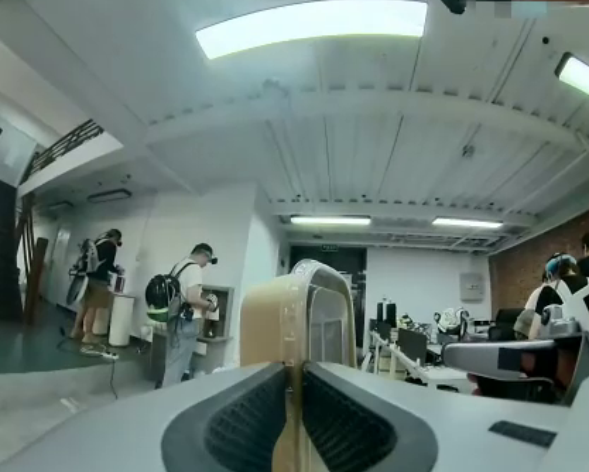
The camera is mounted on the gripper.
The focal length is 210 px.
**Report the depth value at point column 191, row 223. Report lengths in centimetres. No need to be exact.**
Approx. 325 centimetres.

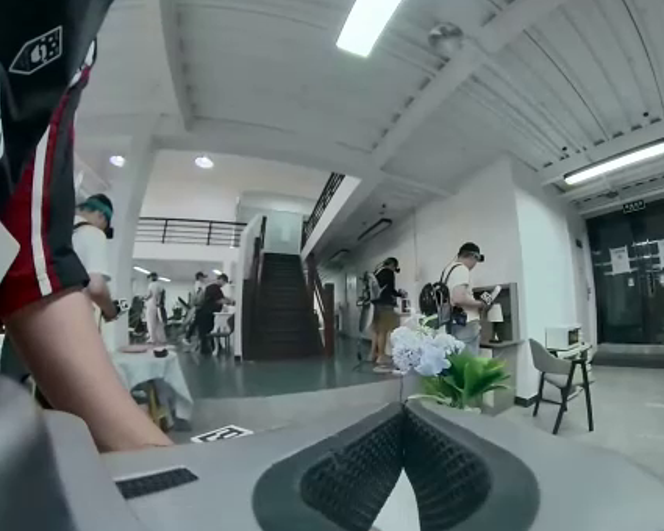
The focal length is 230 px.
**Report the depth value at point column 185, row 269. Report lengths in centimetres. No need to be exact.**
Approx. 745 centimetres.

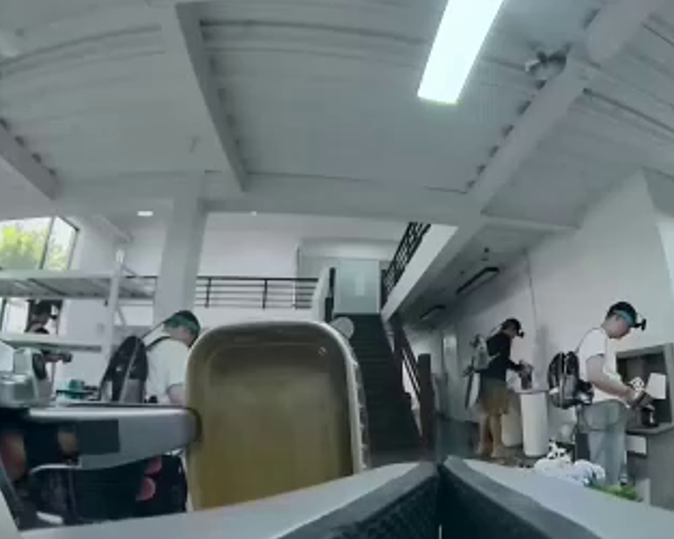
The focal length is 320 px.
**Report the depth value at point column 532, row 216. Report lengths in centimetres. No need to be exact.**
Approx. 308 centimetres.

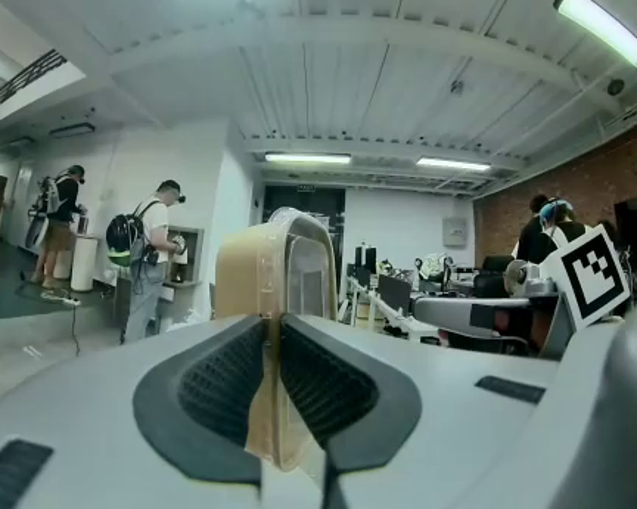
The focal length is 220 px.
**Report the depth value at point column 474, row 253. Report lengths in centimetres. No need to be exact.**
Approx. 573 centimetres.

